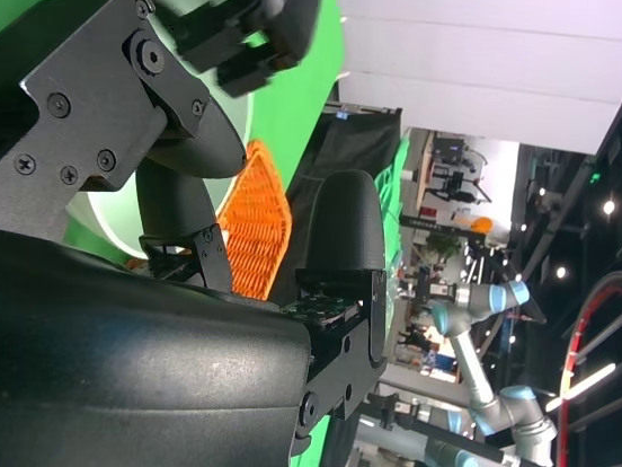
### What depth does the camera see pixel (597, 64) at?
225.5 cm.

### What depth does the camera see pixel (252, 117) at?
63.1 cm.

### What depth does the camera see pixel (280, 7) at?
27.6 cm.

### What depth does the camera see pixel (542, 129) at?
270.9 cm.

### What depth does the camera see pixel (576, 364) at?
537.5 cm.

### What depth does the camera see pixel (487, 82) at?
254.9 cm.

